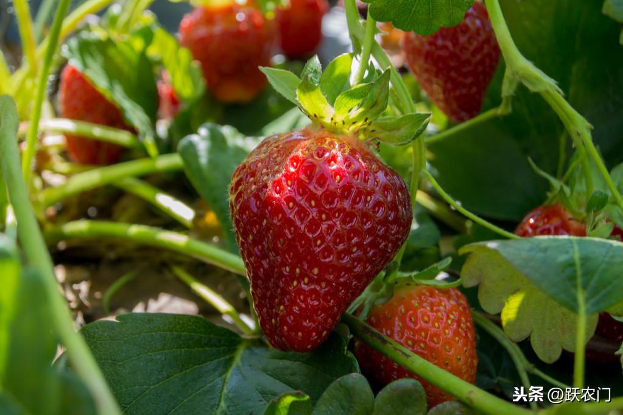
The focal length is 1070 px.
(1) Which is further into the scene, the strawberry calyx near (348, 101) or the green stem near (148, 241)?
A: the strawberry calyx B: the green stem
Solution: B: the green stem
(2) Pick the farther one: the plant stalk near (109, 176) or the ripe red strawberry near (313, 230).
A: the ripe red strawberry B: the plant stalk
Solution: B: the plant stalk
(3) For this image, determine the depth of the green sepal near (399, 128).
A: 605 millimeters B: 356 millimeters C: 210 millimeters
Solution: C: 210 millimeters
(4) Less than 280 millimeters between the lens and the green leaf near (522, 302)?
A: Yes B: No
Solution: A: Yes
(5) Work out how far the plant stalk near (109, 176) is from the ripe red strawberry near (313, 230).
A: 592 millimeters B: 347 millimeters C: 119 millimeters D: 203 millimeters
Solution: C: 119 millimeters
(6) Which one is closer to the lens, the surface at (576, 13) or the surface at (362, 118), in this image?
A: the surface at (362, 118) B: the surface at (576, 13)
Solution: A: the surface at (362, 118)
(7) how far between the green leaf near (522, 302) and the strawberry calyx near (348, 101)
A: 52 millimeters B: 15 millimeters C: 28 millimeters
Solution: A: 52 millimeters
